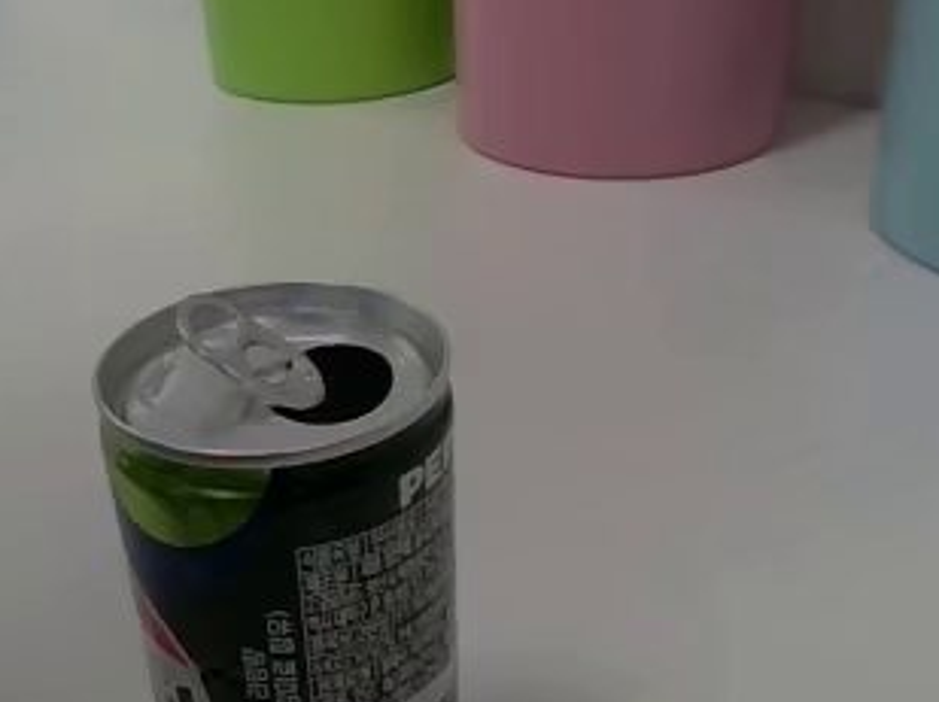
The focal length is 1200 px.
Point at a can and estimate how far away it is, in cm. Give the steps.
Pixel: (281, 624)
Opposite edges: (138, 614), (457, 609)
Apparent span = sqrt((457 - 138)^2 + (614 - 609)^2) = 319 px
Real span: about 4.9 cm
Depth = focal length * real span / apparent span = 1200 * 4.9 / 319 = 18.4 cm
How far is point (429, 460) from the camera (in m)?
0.169
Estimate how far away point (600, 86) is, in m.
0.494
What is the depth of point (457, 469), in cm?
33.2
